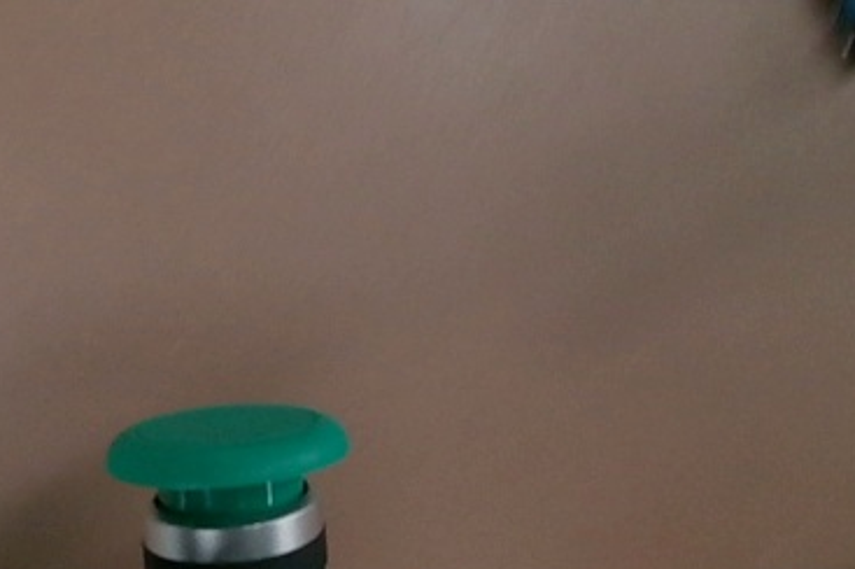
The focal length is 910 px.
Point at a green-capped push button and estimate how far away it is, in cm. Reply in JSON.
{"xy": [227, 465], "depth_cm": 13.5}
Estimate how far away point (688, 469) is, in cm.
38.3
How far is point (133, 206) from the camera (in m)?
0.36
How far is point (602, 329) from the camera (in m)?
0.37
